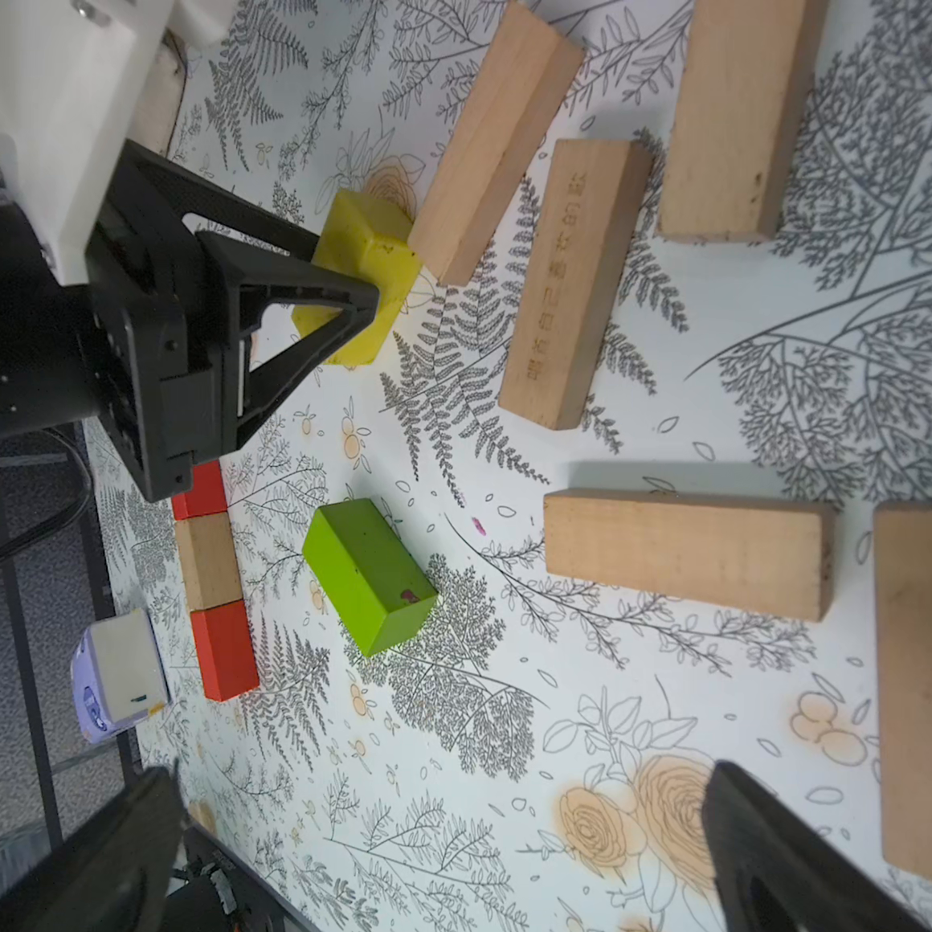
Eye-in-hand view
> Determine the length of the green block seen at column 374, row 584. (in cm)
approx. 6.8cm
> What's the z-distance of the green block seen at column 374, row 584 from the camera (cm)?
approx. 22.9cm
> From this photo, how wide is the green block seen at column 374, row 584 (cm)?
approx. 4.0cm
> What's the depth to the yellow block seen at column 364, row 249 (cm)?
approx. 20.7cm
